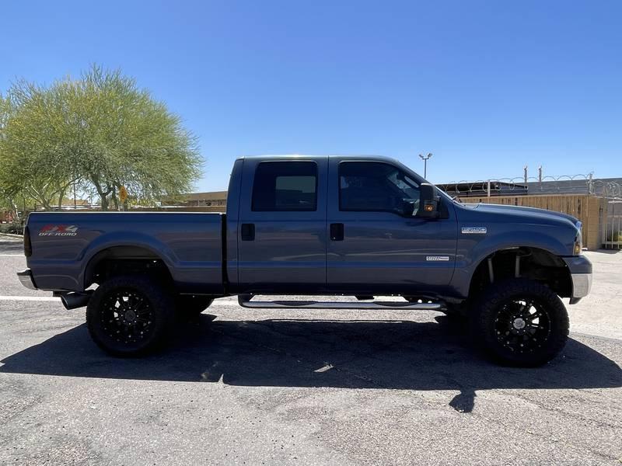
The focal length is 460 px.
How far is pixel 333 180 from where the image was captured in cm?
503

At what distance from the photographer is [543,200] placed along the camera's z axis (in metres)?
16.6

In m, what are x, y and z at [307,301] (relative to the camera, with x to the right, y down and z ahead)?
(-0.04, 0.73, 4.92)

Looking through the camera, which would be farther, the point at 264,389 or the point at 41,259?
the point at 41,259

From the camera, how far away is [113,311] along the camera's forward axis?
5.12 m

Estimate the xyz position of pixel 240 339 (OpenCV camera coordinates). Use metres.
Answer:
(-0.89, 1.34, 5.81)

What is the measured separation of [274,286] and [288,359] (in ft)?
2.64

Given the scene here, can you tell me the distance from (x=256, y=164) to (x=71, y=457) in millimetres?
3232

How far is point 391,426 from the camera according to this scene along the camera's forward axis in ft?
11.4

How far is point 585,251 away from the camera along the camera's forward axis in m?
15.8

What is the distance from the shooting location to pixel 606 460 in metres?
3.02

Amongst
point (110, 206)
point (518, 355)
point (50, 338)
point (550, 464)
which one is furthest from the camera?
point (110, 206)

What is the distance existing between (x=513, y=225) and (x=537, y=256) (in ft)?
2.09

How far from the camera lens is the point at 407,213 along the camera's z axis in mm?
4863

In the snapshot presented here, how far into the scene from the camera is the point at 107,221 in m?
5.03

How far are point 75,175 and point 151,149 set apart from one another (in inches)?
157

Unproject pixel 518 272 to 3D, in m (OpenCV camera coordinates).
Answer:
(2.37, 0.45, 5.26)

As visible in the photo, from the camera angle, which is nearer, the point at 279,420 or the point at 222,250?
the point at 279,420

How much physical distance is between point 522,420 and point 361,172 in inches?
111

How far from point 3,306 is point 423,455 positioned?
7.39 meters

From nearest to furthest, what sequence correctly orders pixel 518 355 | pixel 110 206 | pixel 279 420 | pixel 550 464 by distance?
pixel 550 464 → pixel 279 420 → pixel 518 355 → pixel 110 206

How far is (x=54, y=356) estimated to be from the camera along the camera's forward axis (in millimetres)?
5121

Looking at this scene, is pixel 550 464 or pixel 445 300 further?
pixel 445 300
